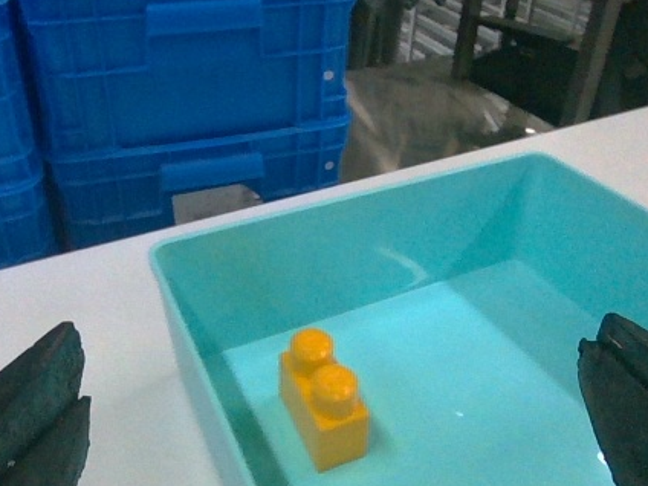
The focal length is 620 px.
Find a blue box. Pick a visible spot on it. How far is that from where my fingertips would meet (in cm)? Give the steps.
Where the fingertips would meet: at (340, 331), depth ≈ 10.0 cm
Blue box: at (165, 61), depth ≈ 57.3 cm
Ahead = object depth − fingertip depth = 57.3 − 10.0 = 47.3 cm
Right of the fingertips ≈ -12.1 cm
Down from the fingertips ≈ -14.3 cm
Total distance = √(ahead² + right² + down²) = √(47.3² + (-12.1)² + (-14.3)²) = 50.9 cm
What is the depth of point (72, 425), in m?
0.10
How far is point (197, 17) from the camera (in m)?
0.55
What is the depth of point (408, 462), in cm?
35.7
